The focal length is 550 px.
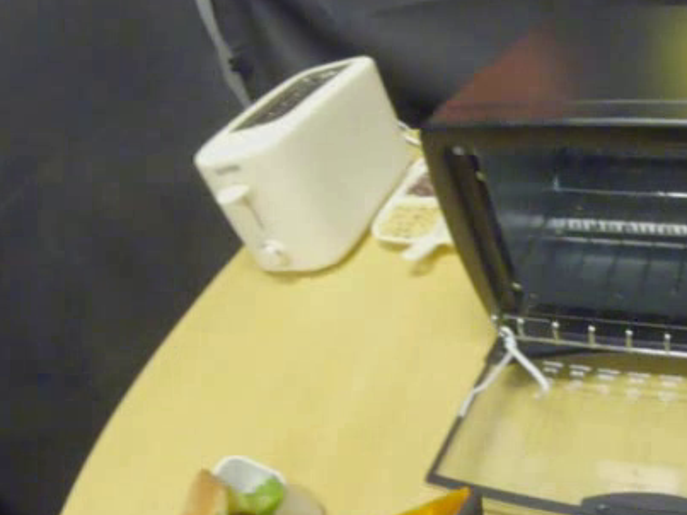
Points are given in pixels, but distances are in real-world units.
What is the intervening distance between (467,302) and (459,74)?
1.480 ft

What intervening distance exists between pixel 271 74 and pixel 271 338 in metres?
0.539

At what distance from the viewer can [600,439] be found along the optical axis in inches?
10.92

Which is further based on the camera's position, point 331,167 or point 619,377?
point 331,167

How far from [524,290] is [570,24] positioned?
221mm

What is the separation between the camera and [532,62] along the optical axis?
296 millimetres

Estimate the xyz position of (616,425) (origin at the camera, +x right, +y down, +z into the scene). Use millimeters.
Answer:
(153, 115, 279)

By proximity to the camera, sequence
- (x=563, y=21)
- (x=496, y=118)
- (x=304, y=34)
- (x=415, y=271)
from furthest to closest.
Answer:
(x=304, y=34) > (x=415, y=271) > (x=563, y=21) > (x=496, y=118)

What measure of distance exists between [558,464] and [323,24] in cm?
74.2

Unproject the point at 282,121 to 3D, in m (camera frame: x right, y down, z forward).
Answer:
(-0.066, -0.135, 0.487)

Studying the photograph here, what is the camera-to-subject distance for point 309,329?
48.7 centimetres

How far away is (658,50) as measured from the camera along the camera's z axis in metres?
0.257

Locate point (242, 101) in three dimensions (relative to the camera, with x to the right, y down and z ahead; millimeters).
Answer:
(-198, -289, 896)

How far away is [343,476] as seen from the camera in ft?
1.145

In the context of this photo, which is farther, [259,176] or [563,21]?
[259,176]

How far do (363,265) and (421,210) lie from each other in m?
0.083

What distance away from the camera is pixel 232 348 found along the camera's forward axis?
0.517 m

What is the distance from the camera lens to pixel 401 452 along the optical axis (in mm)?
344

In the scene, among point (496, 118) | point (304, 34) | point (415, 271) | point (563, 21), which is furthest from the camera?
point (304, 34)

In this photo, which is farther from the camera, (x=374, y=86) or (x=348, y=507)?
(x=374, y=86)

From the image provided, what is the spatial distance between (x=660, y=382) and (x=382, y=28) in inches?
26.07

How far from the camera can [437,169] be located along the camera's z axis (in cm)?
28.8

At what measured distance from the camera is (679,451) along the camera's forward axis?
245 millimetres
